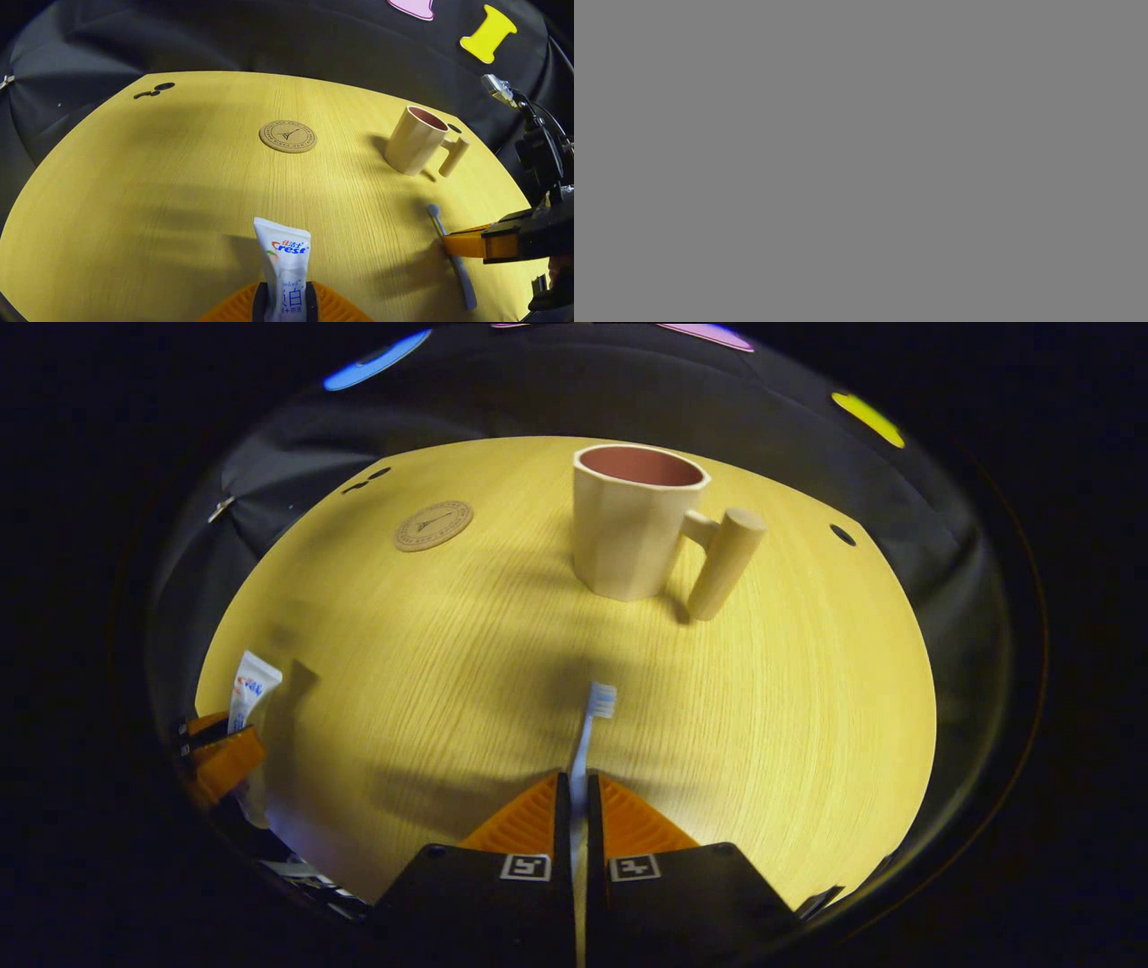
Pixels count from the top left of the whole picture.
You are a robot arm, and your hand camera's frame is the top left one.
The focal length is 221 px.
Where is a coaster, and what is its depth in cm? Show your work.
Location: (287, 135)
Endpoints: (260, 137), (317, 137)
Apparent size = 317 − 260 = 57 px
Physical size ≈ 9.4 cm
Depth = focal length × physical size / apparent size = 221 × 9.4 / 57 = 36.4 cm
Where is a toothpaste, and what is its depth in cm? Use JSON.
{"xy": [285, 295], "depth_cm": 11.6}
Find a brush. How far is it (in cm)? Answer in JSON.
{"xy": [455, 260], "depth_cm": 21.6}
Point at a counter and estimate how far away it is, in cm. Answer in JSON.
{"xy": [135, 212], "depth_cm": 20.1}
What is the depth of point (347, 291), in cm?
18.4
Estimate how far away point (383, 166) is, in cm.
33.5
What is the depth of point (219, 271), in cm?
17.8
